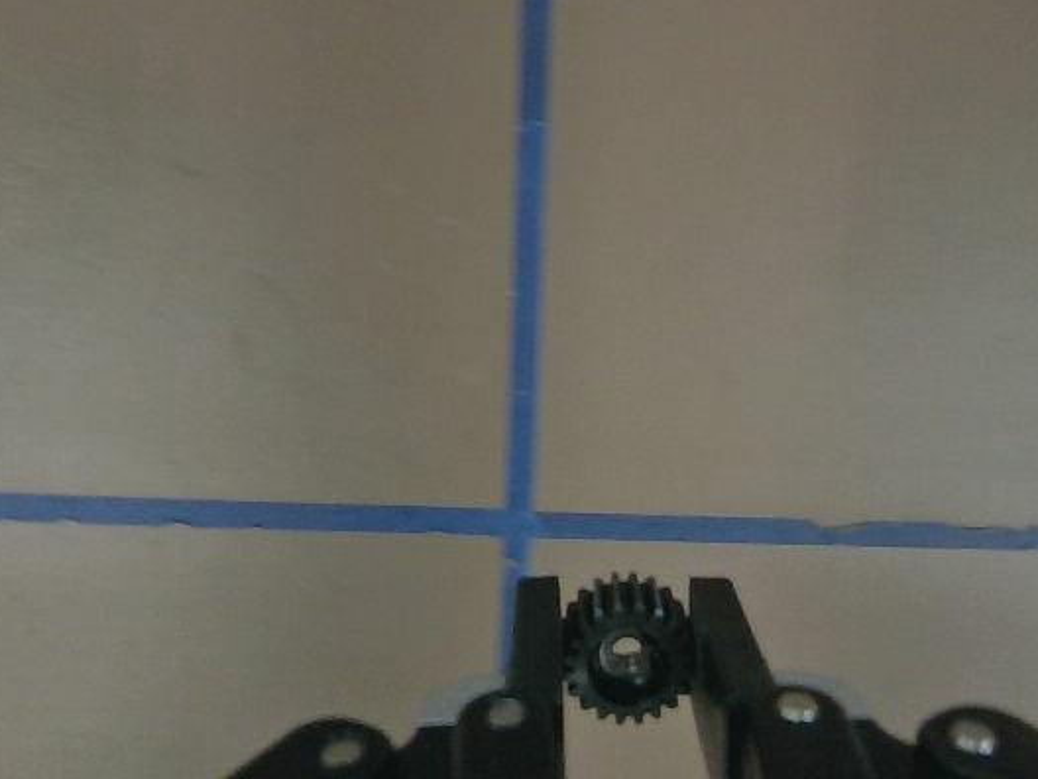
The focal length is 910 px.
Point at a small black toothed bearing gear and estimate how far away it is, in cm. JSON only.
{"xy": [645, 675], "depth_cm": 13.5}
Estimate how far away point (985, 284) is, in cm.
31.7
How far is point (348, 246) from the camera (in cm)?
29.7
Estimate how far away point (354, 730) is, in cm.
10.7
